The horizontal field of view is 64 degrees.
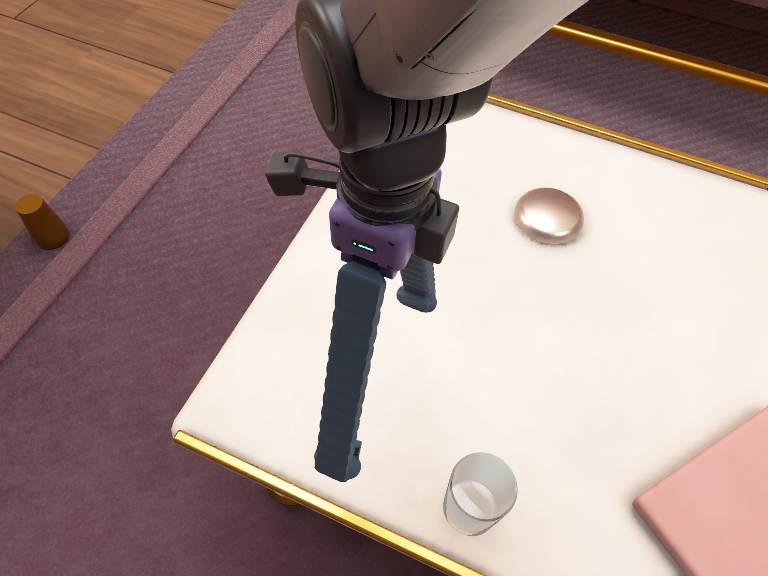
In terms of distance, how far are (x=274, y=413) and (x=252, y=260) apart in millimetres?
726

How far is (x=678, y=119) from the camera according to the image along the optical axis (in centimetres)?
179.9

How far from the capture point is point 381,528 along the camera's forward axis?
2.450 ft

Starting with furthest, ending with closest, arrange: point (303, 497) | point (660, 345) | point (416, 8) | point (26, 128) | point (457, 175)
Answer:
point (26, 128) > point (457, 175) > point (660, 345) > point (303, 497) > point (416, 8)

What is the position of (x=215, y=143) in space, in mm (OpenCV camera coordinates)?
(-472, -405, 1706)

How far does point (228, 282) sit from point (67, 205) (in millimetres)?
502

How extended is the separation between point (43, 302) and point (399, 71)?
55.48 inches

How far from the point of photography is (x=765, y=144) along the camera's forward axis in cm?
175.1

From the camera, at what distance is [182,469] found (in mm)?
1224

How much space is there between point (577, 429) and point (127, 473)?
886 mm

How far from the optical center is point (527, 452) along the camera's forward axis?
813 mm

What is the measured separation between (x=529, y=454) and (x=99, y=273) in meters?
1.127

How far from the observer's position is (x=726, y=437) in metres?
0.802

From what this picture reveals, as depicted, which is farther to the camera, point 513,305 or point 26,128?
point 26,128

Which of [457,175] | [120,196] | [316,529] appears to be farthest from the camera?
[120,196]

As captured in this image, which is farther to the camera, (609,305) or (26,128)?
(26,128)

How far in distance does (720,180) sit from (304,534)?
100.4 cm

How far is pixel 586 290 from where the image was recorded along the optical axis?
952 mm

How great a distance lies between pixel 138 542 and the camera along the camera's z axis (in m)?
1.150

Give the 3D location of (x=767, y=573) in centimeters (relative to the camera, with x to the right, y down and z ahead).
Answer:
(44.9, 33.4, 71.3)

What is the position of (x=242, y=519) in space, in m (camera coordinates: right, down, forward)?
(-0.273, 0.447, 1.176)

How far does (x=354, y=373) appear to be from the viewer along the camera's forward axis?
500mm
